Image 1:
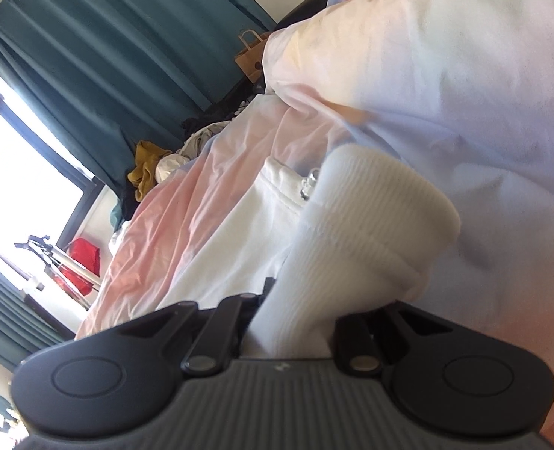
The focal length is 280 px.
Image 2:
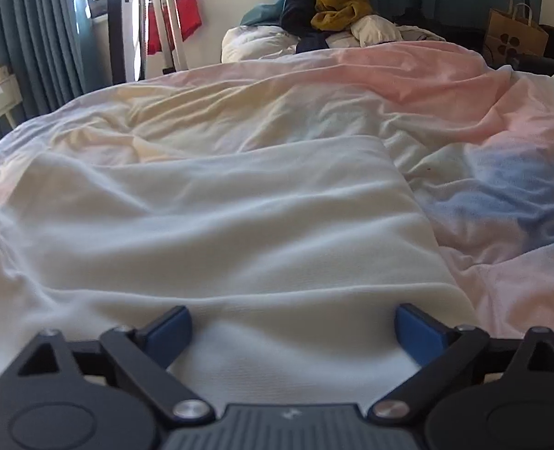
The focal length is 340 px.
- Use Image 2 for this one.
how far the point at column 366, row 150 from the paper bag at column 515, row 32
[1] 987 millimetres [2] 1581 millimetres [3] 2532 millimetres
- 2
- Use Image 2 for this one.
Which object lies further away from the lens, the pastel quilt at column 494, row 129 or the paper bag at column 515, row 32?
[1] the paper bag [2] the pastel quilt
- 1
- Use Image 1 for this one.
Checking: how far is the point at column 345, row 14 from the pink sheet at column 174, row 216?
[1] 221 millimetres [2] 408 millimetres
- 2
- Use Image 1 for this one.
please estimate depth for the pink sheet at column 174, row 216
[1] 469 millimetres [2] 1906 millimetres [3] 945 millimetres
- 1
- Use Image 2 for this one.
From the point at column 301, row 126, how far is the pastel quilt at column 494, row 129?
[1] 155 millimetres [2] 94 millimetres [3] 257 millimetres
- 3
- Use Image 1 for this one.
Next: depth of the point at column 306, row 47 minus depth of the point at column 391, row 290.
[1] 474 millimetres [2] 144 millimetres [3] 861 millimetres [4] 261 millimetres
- 4
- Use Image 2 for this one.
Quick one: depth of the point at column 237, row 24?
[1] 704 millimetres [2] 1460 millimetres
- 2
